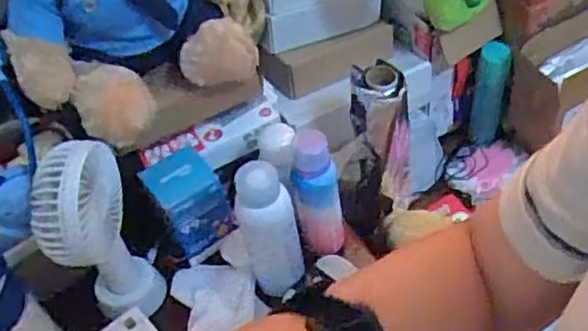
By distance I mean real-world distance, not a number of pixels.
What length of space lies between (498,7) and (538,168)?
1.713 ft

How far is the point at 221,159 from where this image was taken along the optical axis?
2.323 ft

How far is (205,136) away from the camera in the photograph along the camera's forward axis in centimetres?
70.4

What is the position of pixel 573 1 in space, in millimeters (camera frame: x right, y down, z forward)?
(370, -219, 805)

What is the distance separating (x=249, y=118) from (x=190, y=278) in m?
0.173

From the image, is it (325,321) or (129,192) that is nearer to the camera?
(325,321)

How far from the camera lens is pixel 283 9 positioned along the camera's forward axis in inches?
30.46

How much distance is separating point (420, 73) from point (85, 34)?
0.400m

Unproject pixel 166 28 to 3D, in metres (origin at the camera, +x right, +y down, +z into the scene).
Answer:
(-0.109, -0.123, 0.608)

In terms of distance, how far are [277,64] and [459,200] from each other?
1.072 feet

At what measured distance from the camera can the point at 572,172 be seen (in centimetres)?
27.7

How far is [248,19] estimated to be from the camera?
2.528ft

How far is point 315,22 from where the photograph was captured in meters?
0.796

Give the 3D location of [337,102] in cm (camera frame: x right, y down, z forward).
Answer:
(5.6, -7.8, 80.6)

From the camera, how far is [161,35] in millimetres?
613

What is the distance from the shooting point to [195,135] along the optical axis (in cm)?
70.8

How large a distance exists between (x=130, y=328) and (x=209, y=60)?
251mm

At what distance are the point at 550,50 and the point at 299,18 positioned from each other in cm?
35.1

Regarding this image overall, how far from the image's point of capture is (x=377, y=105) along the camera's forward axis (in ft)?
2.163
